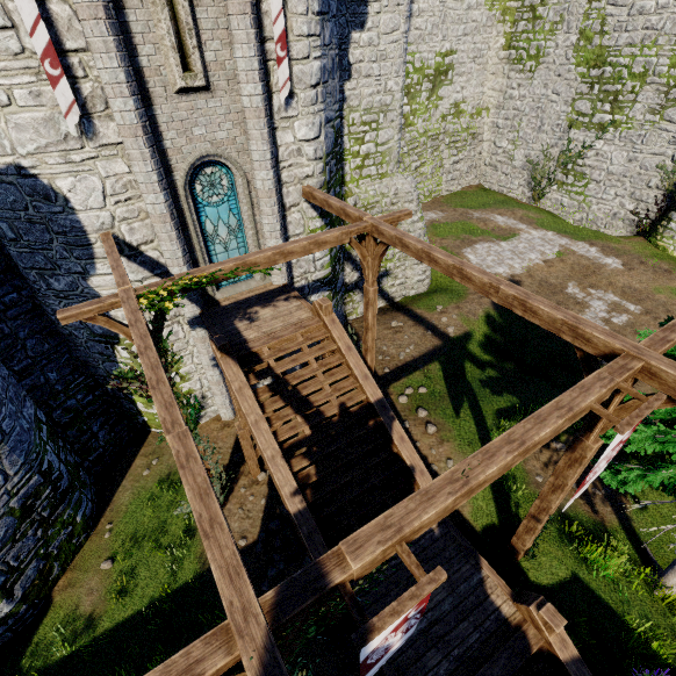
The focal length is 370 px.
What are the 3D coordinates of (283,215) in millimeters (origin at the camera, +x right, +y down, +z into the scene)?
(-1715, -3838, 11699)

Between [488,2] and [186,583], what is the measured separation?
34.9 meters

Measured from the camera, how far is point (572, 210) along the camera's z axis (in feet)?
87.6

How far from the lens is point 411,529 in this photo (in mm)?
3404

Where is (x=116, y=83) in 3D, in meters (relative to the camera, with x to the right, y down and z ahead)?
(-4.51, -5.18, 7.52)

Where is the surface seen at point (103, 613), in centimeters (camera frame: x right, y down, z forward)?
(-617, 726, 944)

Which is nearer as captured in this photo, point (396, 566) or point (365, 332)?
point (396, 566)

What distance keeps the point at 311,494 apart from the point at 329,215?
357 inches

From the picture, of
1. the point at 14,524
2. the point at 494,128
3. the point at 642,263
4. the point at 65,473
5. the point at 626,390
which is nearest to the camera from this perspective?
the point at 626,390

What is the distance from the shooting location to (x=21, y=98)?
7.33 metres

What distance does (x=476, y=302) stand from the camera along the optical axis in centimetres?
1892

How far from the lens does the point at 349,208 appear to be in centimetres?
988

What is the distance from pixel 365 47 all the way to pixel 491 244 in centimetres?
1368

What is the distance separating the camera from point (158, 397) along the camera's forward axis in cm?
475

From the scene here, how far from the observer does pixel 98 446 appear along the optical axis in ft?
41.4

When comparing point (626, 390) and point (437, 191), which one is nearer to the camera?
point (626, 390)

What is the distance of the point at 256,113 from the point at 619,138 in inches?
952

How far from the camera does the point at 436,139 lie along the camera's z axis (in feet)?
90.8

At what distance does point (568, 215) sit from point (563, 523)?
24.1 m

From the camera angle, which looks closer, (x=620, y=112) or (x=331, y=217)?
(x=331, y=217)

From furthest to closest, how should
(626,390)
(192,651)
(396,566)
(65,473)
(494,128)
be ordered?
(494,128) → (65,473) → (396,566) → (626,390) → (192,651)

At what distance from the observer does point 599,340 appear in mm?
5490

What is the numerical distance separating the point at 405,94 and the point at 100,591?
2949cm
